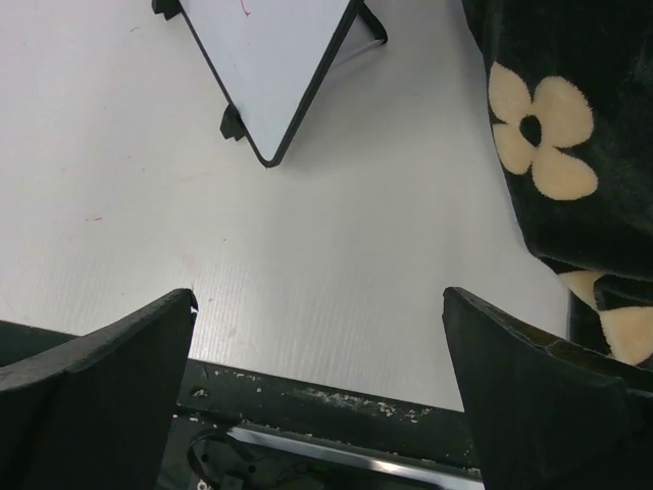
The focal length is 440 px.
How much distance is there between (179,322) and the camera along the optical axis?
13.3 centimetres

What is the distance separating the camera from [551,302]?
350 millimetres

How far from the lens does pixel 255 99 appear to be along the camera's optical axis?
347 mm

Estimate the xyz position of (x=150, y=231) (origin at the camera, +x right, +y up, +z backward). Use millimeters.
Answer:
(-162, 13, -402)

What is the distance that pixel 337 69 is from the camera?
40.7cm

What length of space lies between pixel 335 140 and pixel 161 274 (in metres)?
0.196

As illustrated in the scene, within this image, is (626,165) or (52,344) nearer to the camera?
(626,165)

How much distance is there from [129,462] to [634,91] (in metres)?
0.237

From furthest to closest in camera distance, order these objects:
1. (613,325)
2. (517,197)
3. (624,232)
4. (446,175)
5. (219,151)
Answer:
(219,151)
(446,175)
(517,197)
(613,325)
(624,232)

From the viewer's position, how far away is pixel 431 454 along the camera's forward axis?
13.74 inches

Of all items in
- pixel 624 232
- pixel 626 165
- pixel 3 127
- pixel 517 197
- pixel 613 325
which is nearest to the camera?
pixel 626 165

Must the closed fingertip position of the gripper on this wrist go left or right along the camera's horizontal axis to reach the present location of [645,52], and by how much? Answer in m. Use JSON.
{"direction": "right", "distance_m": 0.136}

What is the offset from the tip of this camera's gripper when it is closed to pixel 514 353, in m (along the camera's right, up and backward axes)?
(0.044, -0.006, 0.055)

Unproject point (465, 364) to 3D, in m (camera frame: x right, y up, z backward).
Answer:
(0.040, -0.035, -0.127)

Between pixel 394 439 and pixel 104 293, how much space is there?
0.283 metres

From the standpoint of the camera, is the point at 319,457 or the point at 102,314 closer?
the point at 319,457

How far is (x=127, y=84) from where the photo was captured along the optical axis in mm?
433

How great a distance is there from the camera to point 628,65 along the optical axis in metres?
0.193

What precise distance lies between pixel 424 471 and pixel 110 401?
31.1cm

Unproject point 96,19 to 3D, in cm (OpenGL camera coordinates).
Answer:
(-23.9, 23.3, -45.1)

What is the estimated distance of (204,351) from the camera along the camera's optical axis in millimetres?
376

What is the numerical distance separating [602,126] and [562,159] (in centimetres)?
4.1

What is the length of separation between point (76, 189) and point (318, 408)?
1.006ft

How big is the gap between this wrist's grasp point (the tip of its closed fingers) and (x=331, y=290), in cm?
22.4

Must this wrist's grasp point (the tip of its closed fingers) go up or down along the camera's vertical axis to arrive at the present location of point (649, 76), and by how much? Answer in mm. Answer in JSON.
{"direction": "up", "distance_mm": 89}

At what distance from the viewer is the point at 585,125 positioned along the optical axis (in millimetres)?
231

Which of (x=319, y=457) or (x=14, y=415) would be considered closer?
(x=14, y=415)
